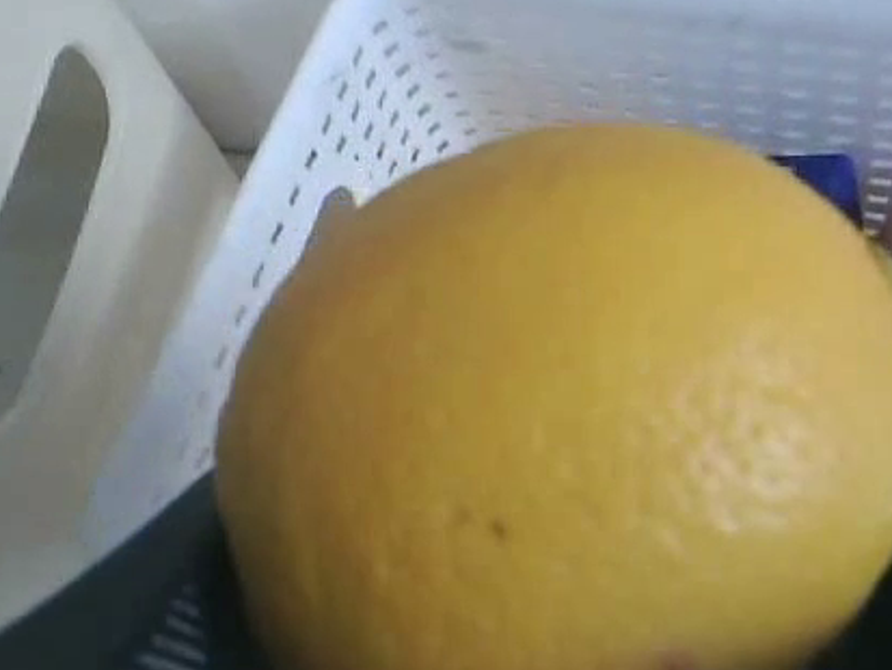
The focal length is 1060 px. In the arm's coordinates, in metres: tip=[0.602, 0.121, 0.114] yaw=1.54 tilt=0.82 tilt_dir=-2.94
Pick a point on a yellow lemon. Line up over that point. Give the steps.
Yellow lemon: at (569, 446)
Going straight down, the gripper lands at: (555, 527)
Error right in the picture ~ 0.011 m
Error up in the picture ~ -0.002 m
Picture right, in the arm's axes = (cos(yaw), sin(yaw)) = (cos(1.54), sin(1.54)) = (0.031, 1.000)
Picture up, in the arm's axes = (-sin(yaw), cos(yaw)) = (-1.000, 0.031)
Move = error right * picture right + error up * picture up = 0.011 * (0.031, 1.000) + (-0.002) * (-1.000, 0.031) = (0.002, 0.011) m
Target = tip + move = (0.602, 0.121) + (0.002, 0.011) = (0.604, 0.132) m
Distance to move = sqrt(0.002**2 + 0.011**2) = 0.011 m
Lined up before moving (within 0.02 m)? 0.011 < 0.02, so yes
